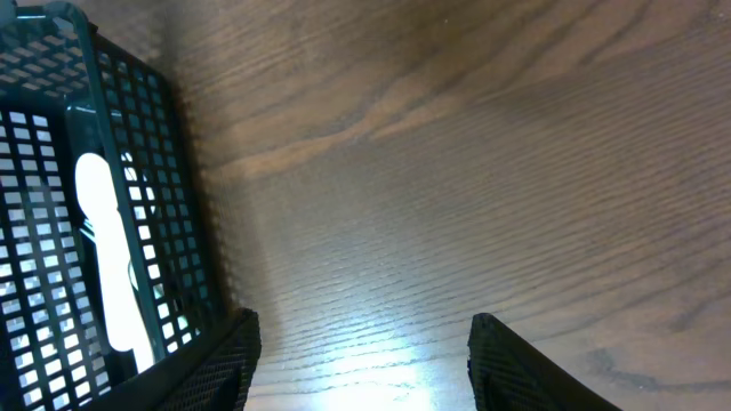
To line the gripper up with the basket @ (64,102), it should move 24 centimeters to the left and 2 centimeters up.
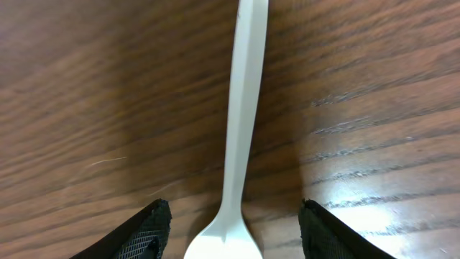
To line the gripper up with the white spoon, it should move 0 centimeters to the left and 2 centimeters down.
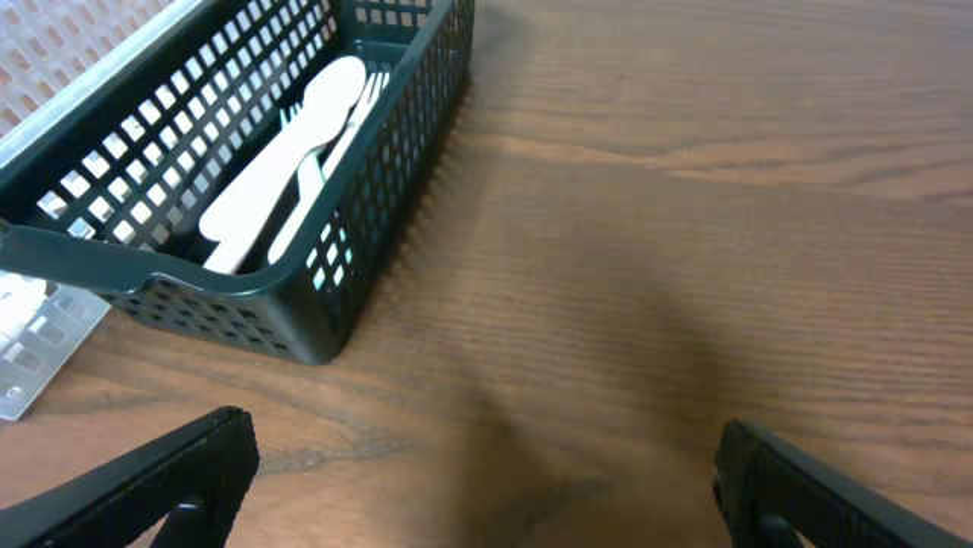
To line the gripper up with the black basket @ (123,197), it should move 17 centimeters to the left and 1 centimeter up.
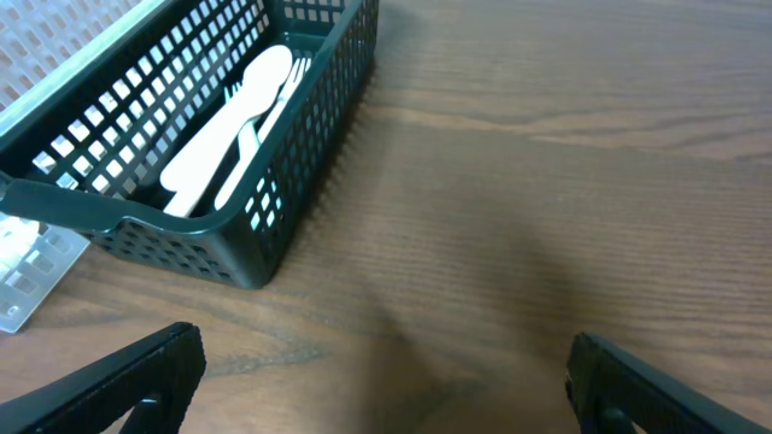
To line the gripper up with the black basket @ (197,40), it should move 14 centimeters to the left and 7 centimeters up.
